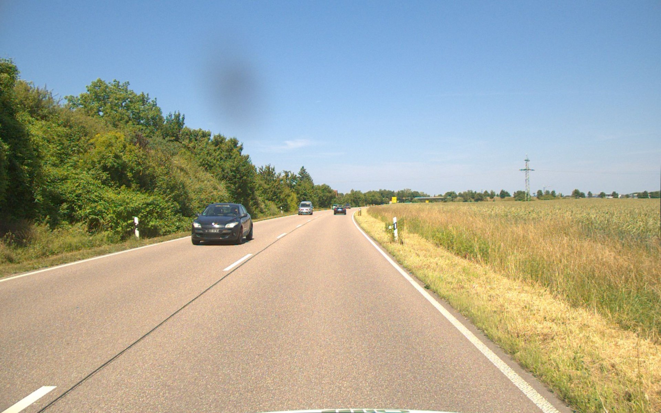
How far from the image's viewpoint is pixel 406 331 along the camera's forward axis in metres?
6.68

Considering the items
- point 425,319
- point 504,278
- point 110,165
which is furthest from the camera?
point 110,165

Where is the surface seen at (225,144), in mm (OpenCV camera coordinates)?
(-11377, -5728, 57229)

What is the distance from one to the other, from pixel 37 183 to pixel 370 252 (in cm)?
1256

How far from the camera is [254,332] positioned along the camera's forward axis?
6567 mm

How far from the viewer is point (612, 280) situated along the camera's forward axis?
7.82 m

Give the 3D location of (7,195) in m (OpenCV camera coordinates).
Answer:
(-11.42, -0.26, 19.30)

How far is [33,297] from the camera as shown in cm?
892

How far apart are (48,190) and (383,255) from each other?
13.8 metres

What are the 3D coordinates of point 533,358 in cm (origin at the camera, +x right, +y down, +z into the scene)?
(189, 141, 532)

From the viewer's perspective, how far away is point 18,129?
19939mm

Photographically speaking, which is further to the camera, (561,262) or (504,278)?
(504,278)

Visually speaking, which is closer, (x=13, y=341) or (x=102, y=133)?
(x=13, y=341)

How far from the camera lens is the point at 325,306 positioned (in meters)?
8.28

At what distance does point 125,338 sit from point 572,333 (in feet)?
16.5

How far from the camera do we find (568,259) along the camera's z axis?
31.1ft

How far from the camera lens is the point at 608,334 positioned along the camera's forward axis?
667 centimetres

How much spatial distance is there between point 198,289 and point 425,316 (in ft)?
14.0

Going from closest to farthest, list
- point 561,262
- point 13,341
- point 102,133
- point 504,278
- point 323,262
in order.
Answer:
point 13,341 → point 561,262 → point 504,278 → point 323,262 → point 102,133

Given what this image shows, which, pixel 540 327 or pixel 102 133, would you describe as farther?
pixel 102 133

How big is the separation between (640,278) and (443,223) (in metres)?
14.7

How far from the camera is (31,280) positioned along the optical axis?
35.6ft

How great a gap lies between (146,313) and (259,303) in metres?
1.69
